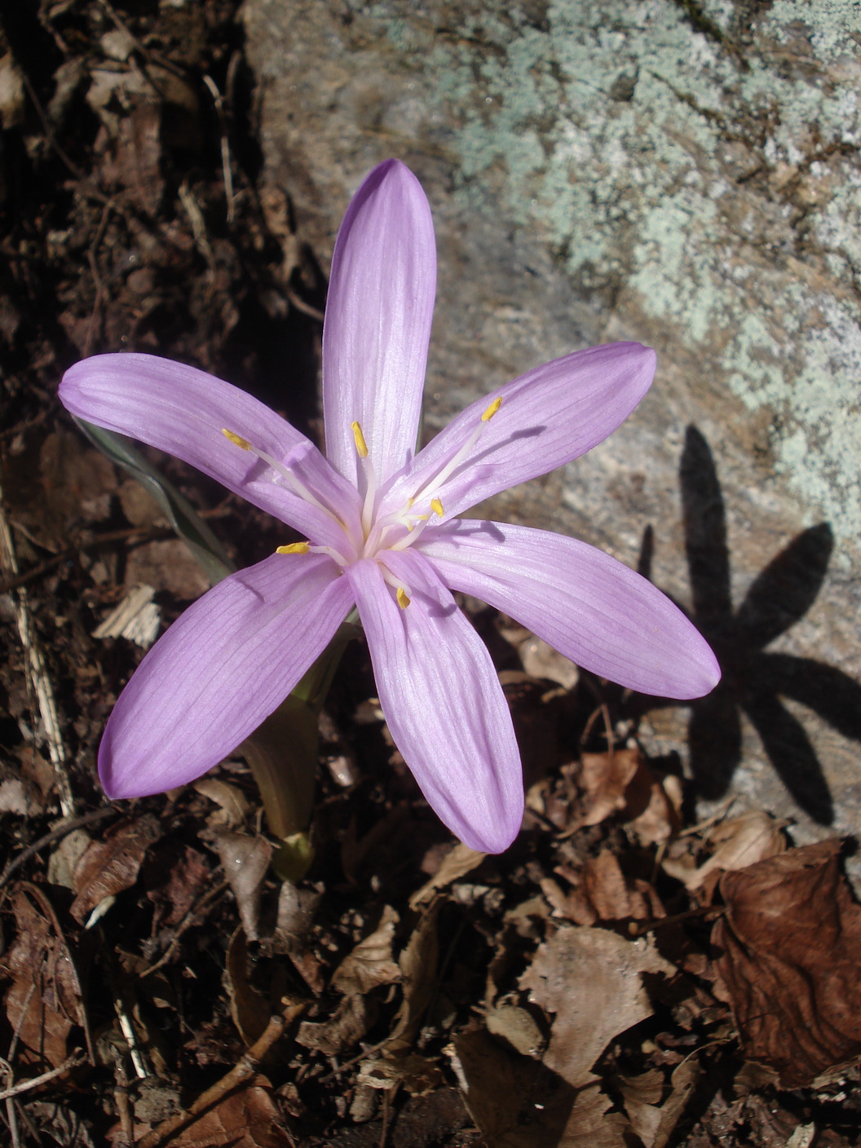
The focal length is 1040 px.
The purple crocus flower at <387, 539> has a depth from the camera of 12.8 centimeters.
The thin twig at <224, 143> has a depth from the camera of 17.8 centimeters.
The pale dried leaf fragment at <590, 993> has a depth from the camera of 13.7 centimeters.
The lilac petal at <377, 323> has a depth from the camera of 13.0 centimeters.
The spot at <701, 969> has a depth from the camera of 14.3 centimeters.
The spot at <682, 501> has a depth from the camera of 15.2 centimeters.
